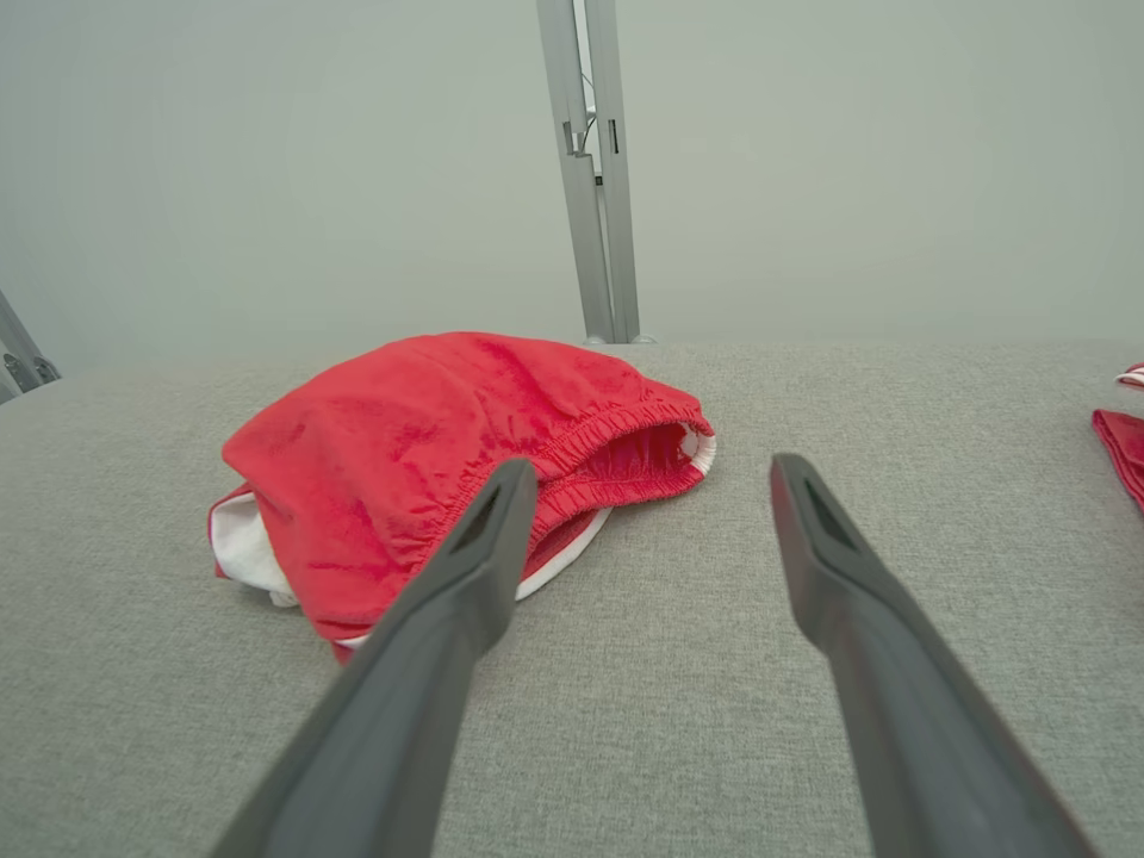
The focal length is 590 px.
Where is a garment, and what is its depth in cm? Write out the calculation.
Position in the image: (429, 464)
Edge pixels: (213, 556), (683, 392)
Span in the image = √((683 − 213)² + (556 − 392)²) = 498 px
Actual span ≈ 22.4 cm
Depth = focal length × actual span / span in the image = 590 × 22.4 / 498 = 26.5 cm
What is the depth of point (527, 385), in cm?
29.0
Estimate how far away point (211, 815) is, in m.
0.198
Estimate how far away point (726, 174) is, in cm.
66.0
